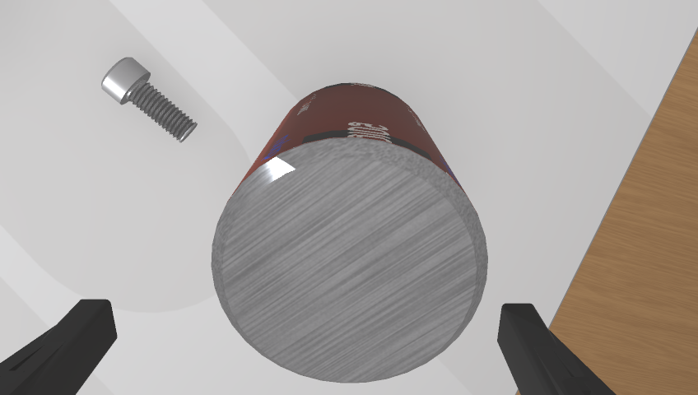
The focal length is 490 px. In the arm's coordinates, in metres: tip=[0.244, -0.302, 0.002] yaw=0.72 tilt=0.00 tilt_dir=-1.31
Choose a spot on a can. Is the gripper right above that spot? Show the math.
Can: at (350, 242)
Going straight down, the gripper lands at: (313, 275)
Offset right in the picture ≈ 0.009 m
Offset up in the picture ≈ 0.010 m
Picture right, in the arm's axes = (cos(yaw), sin(yaw)) = (cos(0.72), sin(0.72)) = (0.752, 0.659)
Picture up, in the arm's axes = (-sin(yaw), cos(yaw)) = (-0.659, 0.752)
Move = offset right × picture right + offset up × picture up = 0.009 × (0.752, 0.659) + 0.010 × (-0.659, 0.752) = (0.000, 0.013) m
Goal = tip + move = (0.244, -0.302) + (0.000, 0.013) = (0.244, -0.289) m
Distance to move = √(0.000² + 0.013²) = 0.013 m
Lined up (within 0.02 m)? 0.013 < 0.02, so yes
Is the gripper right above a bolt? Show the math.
Bolt: at (146, 97)
Going straight down, the gripper lands at: (313, 275)
Offset right in the picture ≈ -0.079 m
Offset up in the picture ≈ 0.030 m
Picture right, in the arm's axes = (cos(yaw), sin(yaw)) = (cos(0.72), sin(0.72)) = (0.752, 0.659)
Picture up, in the arm's axes = (-sin(yaw), cos(yaw)) = (-0.659, 0.752)
Move = offset right × picture right + offset up × picture up = -0.079 × (0.752, 0.659) + 0.030 × (-0.659, 0.752) = (-0.079, -0.030) m
Goal = tip + move = (0.244, -0.302) + (-0.079, -0.030) = (0.165, -0.332) m
Distance to move = √((-0.079)² + (-0.030)²) = 0.085 m
Lined up (within 0.02 m)? 0.085 ≥ 0.02, so no
